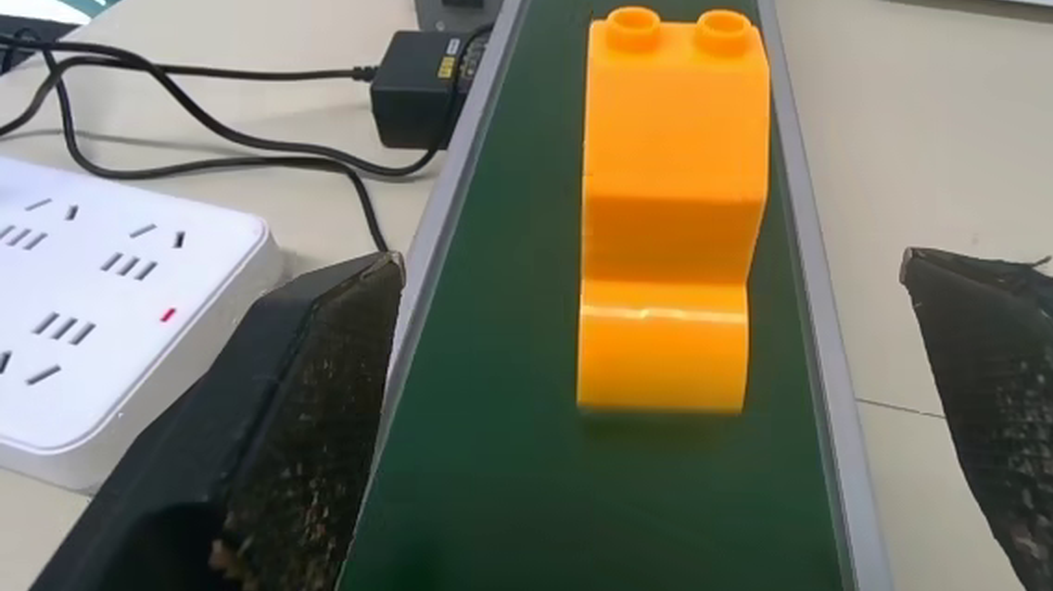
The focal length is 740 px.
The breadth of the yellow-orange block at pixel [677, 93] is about 0.029 m.
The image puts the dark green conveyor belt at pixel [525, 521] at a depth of 0.120 m.
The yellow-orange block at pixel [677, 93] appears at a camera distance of 0.116 m.
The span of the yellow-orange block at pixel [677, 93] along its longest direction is 0.068 m.
